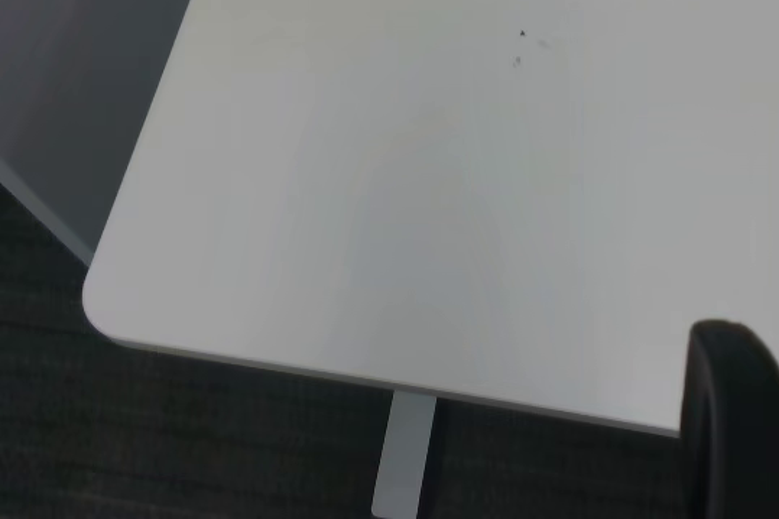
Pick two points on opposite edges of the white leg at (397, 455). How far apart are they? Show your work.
True size ≈ 5.5 cm
Endpoints: (382, 453), (425, 460)
Apparent size = sqrt((425 - 382)^2 + (460 - 453)^2) = 44 px
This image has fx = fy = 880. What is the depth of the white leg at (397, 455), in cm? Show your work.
Distance = focal length * true size / apparent size = 880 * 5.5 / 44 = 110.0 cm
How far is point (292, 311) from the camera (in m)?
0.495
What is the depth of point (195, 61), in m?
0.574
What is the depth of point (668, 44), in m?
0.569
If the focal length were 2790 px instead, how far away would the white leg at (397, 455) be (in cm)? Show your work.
Distance = focal length * true size / apparent size = 2790 * 5.5 / 44 = 348.8 cm
